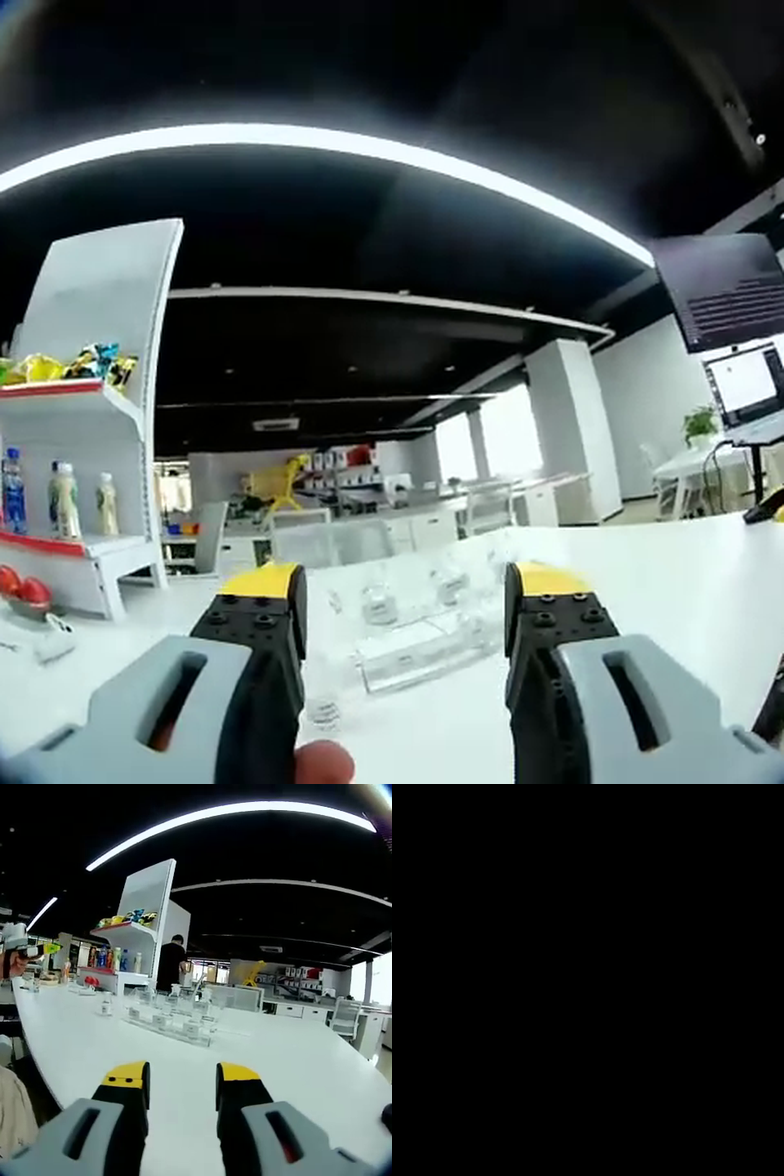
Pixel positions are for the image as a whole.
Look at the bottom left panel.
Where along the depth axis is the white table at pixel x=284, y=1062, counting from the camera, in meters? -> The depth is 0.372 m.
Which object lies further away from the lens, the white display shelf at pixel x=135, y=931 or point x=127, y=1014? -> I'd go with the white display shelf at pixel x=135, y=931.
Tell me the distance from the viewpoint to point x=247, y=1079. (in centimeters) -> That's 8.2 cm.
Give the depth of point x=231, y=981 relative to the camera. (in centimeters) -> 558.6 cm or so.
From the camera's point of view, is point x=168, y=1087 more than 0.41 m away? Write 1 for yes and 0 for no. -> 0
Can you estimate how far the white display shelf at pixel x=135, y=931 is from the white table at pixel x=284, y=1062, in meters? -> Estimated: 1.278 m.
